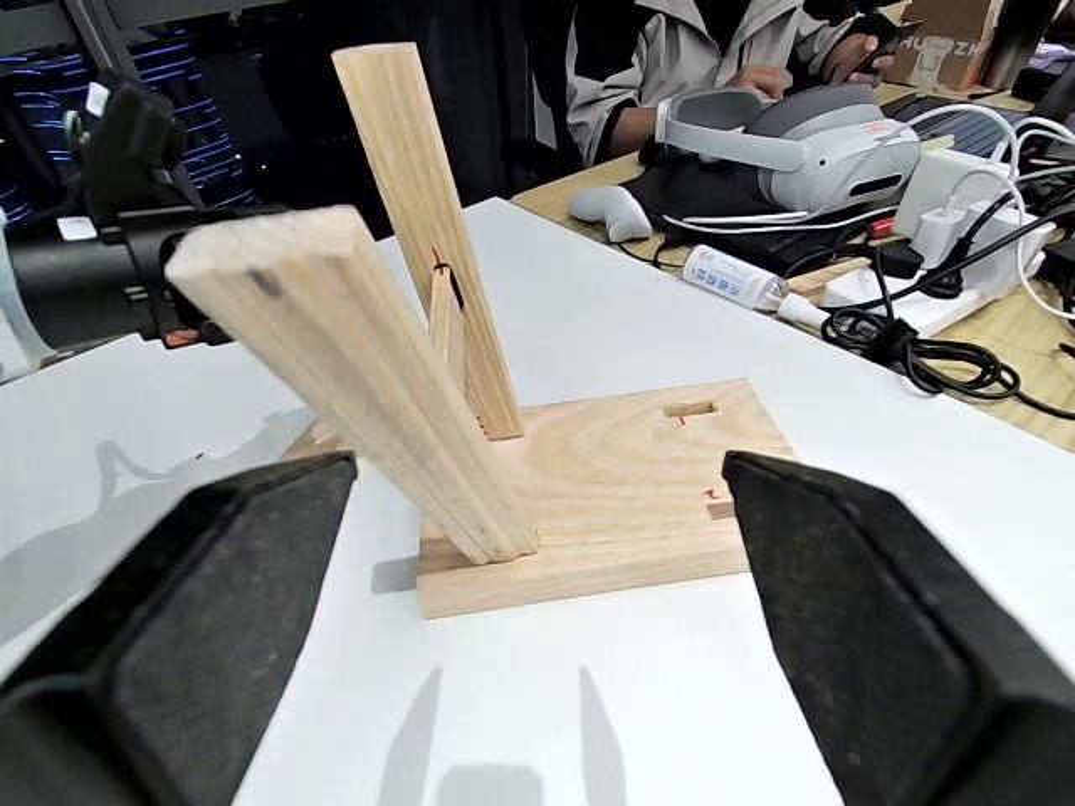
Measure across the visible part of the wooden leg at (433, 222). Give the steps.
Real size ≈ 21.0 cm
Endpoints: (371, 45), (510, 438)
Apparent size = √((510 - 371)² + (438 - 45)²) = 417 px
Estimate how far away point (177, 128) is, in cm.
19.8
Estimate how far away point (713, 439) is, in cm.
32.6
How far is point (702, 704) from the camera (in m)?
0.249
